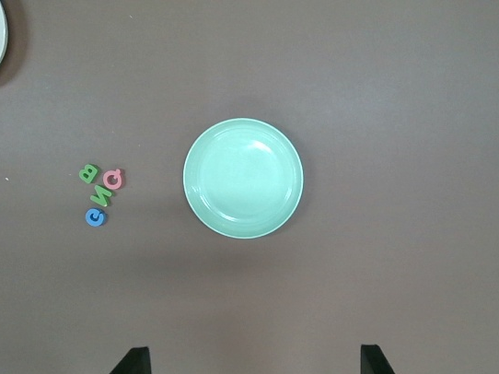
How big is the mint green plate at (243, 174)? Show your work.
Real size ~ 19.9 cm
Edge pixels: (243, 118), (243, 238)
Apparent size = 238 - 118 = 120 px
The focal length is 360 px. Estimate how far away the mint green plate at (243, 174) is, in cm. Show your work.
Depth = focal length * real size / apparent size = 360 * 19.9 / 120 = 59.7 cm
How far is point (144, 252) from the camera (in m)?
0.65
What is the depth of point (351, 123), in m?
0.59
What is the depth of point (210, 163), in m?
0.60
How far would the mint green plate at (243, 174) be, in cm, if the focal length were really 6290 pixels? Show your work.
Depth = focal length * real size / apparent size = 6290 * 19.9 / 120 = 1043.1 cm
